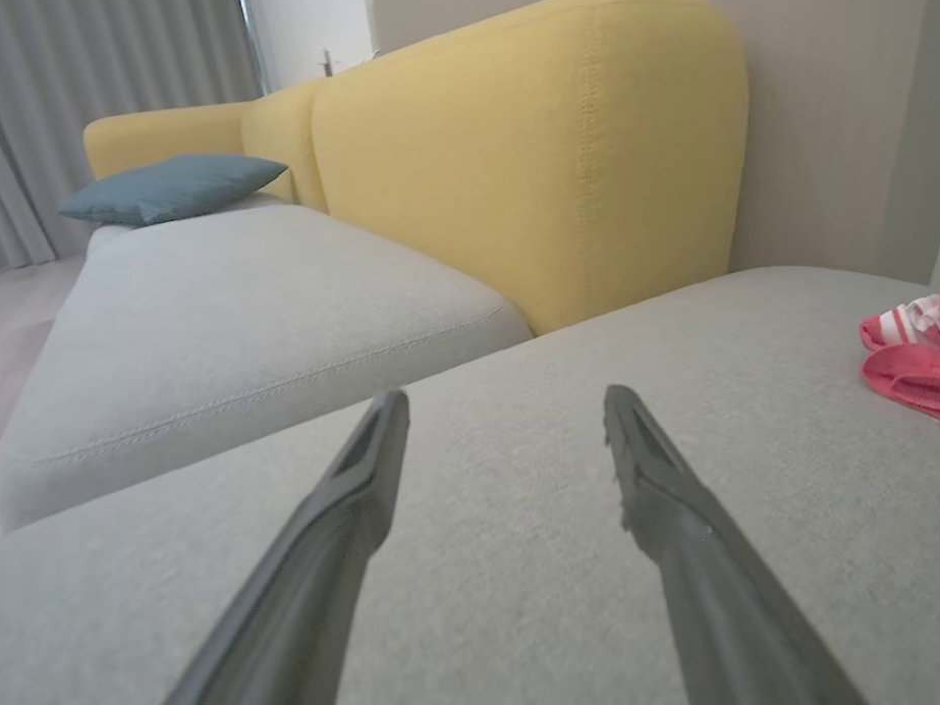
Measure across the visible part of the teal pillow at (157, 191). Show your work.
Actual size ≈ 66.3 cm
Opposite edges: (60, 211), (286, 166)
Apparent size = sqrt((286 - 60)^2 + (211 - 166)^2) = 230 px
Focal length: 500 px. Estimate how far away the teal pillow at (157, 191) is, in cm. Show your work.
Distance = focal length * actual size / apparent size = 500 * 66.3 / 230 = 144.1 cm
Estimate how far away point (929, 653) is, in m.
0.17
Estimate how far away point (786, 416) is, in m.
0.29
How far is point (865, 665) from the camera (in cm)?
16.5
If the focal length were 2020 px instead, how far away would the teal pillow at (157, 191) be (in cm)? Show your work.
Distance = focal length * actual size / apparent size = 2020 * 66.3 / 230 = 582.3 cm
